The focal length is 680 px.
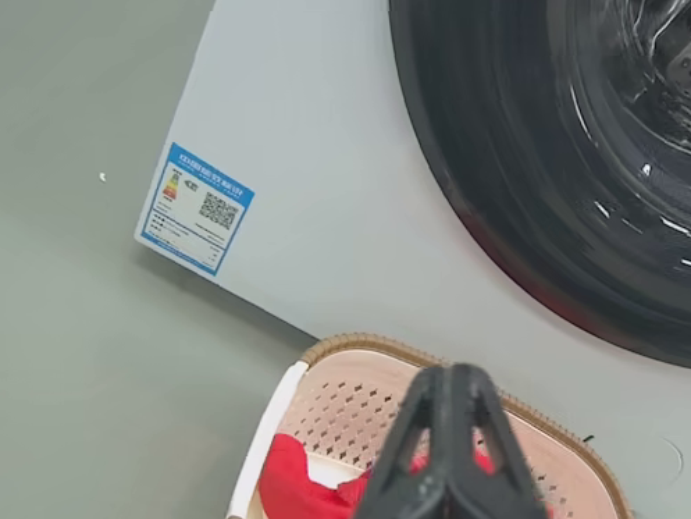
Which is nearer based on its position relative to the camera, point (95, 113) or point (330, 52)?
point (330, 52)

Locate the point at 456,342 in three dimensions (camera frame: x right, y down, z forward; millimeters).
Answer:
(96, 71, 570)

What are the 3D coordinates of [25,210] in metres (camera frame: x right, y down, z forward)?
(-0.269, -0.038, 0.629)

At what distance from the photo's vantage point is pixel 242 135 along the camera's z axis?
52.0cm

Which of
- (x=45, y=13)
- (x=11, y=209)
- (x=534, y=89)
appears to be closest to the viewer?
(x=534, y=89)

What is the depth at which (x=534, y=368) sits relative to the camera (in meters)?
0.565

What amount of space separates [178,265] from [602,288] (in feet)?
1.275

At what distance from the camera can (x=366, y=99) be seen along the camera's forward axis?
1.545 ft

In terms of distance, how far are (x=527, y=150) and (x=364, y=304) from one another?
0.671 ft

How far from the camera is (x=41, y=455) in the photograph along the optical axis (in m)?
0.498

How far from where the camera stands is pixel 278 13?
1.511ft

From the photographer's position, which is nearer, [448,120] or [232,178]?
[448,120]

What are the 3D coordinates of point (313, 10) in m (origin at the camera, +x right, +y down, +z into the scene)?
(-0.017, -0.152, 0.451)

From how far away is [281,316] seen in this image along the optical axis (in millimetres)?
615

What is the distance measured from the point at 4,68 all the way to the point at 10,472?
41.9 cm

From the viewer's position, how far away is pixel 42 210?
639 mm

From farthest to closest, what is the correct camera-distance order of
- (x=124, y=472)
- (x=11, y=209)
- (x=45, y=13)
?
(x=45, y=13) → (x=11, y=209) → (x=124, y=472)

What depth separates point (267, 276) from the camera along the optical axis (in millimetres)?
592

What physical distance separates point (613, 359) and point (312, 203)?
27.4 centimetres

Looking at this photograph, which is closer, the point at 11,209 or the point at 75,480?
the point at 75,480

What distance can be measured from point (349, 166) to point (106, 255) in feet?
0.846

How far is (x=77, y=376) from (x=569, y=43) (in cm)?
43.0

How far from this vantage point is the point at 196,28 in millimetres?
917
